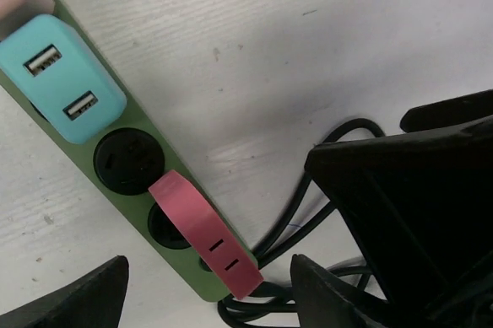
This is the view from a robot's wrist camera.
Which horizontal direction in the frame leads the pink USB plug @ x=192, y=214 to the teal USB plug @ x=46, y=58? left
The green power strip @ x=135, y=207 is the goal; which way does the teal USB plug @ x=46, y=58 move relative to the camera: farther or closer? farther
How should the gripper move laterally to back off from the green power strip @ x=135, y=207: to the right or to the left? right
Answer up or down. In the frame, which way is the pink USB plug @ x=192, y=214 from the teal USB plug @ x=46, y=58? down
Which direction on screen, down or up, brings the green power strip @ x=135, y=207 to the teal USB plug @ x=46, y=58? up
